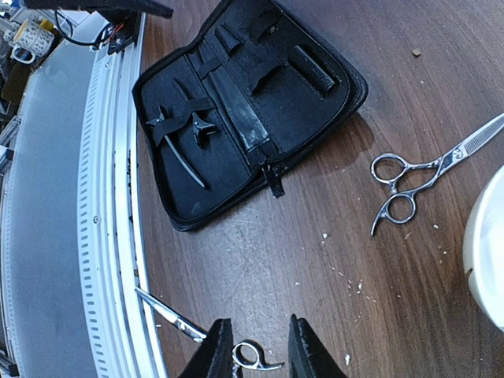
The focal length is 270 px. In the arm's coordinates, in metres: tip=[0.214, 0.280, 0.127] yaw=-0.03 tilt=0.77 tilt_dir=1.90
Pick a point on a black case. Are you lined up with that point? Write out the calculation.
Black case: at (260, 78)
Going straight down, the gripper lands at: (307, 296)
Error right in the picture ≈ -0.026 m
Error up in the picture ≈ 0.190 m
Picture right, in the arm's axes = (cos(yaw), sin(yaw)) = (cos(-0.03), sin(-0.03)) = (1.000, -0.030)
Picture up, in the arm's axes = (-sin(yaw), cos(yaw)) = (0.030, 1.000)
Move = error right · picture right + error up · picture up = -0.026 · (1.000, -0.030) + 0.190 · (0.030, 1.000) = (-0.020, 0.191) m
Goal = tip + move = (0.214, 0.280) + (-0.020, 0.191) = (0.194, 0.471) m
Distance to move = √((-0.020)² + 0.191²) = 0.192 m
Lined up (within 0.02 m)? 0.192 ≥ 0.02, so no
